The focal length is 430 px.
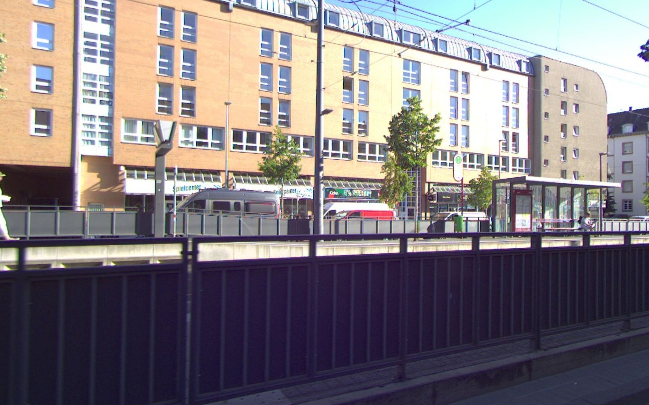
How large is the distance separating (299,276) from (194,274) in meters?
2.18

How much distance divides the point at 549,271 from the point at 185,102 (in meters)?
35.3

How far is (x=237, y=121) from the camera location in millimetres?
35147

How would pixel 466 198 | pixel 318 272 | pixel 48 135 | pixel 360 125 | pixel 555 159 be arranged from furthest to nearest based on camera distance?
pixel 555 159
pixel 360 125
pixel 466 198
pixel 48 135
pixel 318 272

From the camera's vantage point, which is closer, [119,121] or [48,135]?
[48,135]

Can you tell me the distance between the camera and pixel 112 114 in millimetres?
31308

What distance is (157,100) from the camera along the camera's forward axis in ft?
114

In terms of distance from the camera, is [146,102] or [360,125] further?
[360,125]

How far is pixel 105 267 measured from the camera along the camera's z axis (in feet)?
32.7

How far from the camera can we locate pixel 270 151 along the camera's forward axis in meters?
36.4

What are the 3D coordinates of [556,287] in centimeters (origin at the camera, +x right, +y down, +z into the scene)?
(209, 74, 383)

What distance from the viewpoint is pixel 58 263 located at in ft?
32.7

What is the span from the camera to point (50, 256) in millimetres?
9898

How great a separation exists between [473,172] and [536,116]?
11.7 metres

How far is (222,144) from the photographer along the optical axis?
3472 centimetres

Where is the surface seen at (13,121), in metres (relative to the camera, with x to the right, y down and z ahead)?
(-19.96, -5.02, 28.82)

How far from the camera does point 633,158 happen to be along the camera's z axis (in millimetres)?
71720

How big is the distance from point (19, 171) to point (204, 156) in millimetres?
17690

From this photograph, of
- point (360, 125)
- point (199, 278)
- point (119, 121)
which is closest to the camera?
point (199, 278)

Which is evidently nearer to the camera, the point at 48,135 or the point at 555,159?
the point at 48,135

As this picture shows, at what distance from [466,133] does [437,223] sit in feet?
97.6

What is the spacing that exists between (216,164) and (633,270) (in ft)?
106

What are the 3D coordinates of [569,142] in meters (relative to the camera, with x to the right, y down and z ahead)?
(30.42, -7.12, 52.76)
